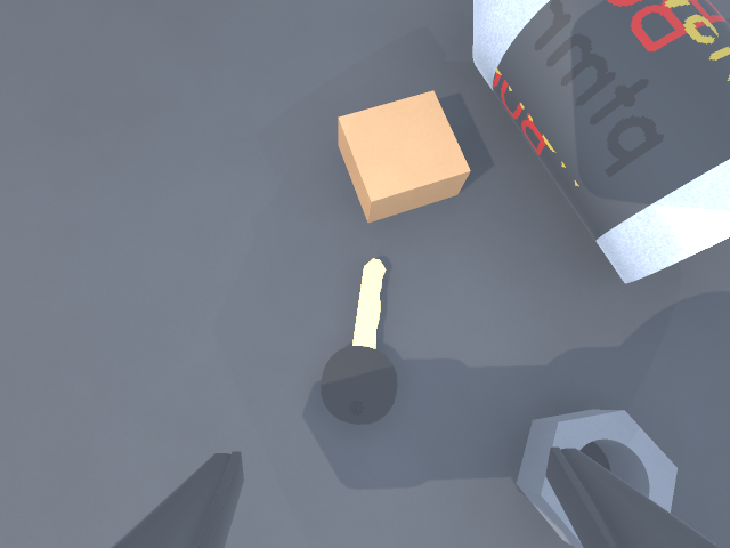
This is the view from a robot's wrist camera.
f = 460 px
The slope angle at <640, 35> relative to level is 24 deg.
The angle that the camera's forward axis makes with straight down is 16 deg.
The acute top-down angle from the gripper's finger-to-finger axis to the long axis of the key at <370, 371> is 89 deg.
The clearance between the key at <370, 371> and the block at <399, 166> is 1.3 cm.
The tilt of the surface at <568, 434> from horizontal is 0 deg.
